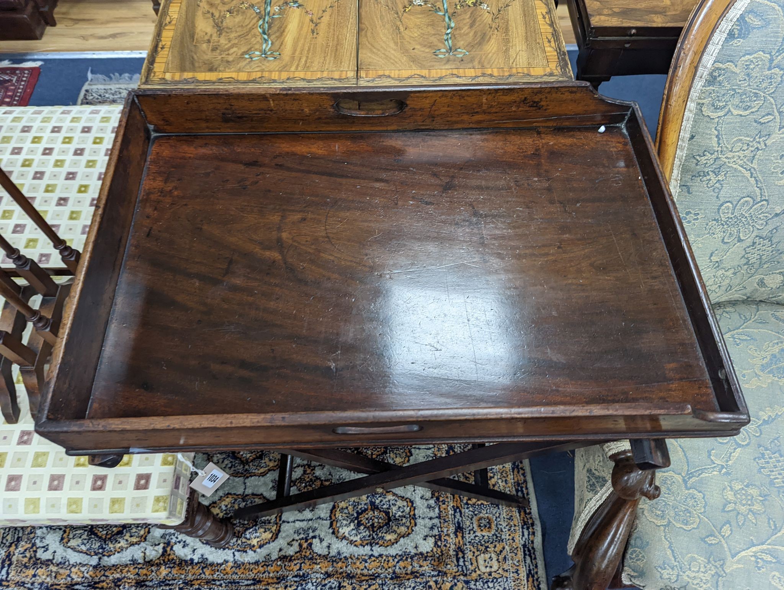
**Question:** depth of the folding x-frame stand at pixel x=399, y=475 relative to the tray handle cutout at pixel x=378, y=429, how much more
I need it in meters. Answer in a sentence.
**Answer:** My estimate is 0.324 meters.

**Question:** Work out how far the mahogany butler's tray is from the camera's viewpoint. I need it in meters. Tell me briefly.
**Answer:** About 0.851 meters.

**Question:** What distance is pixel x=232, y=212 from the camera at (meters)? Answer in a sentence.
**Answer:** I'd estimate 0.883 meters.

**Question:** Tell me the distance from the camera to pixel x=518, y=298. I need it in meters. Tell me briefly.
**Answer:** Looks like 0.836 meters.

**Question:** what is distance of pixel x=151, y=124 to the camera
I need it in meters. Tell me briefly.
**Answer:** 0.922 meters, roughly.

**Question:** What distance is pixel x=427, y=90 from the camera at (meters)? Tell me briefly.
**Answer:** Somewhere near 0.896 meters.

